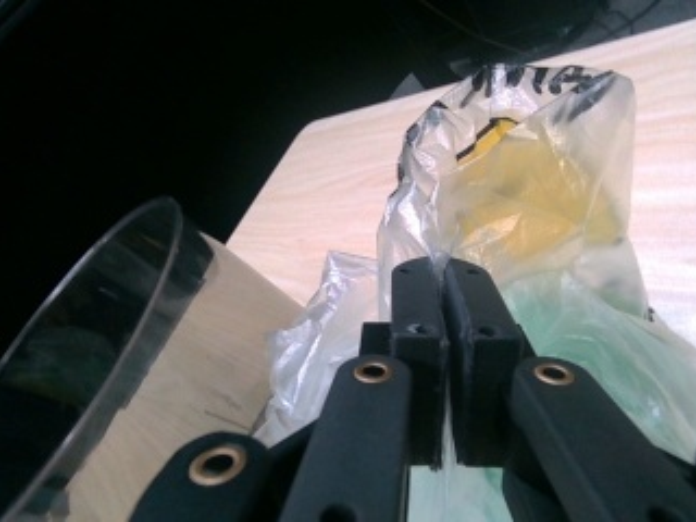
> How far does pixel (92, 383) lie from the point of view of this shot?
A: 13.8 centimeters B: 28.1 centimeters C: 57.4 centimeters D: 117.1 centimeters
B
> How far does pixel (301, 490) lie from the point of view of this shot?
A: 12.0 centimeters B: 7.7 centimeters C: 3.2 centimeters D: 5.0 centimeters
D
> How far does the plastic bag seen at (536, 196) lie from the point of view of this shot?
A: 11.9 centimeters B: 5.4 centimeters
A
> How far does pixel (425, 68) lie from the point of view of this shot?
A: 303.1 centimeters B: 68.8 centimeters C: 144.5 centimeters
C
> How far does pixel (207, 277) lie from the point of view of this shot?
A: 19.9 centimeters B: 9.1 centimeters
A
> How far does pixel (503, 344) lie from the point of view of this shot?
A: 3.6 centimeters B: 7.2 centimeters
B
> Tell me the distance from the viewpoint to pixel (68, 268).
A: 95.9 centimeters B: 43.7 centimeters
A
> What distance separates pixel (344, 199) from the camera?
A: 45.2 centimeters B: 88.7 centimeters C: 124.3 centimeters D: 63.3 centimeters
A
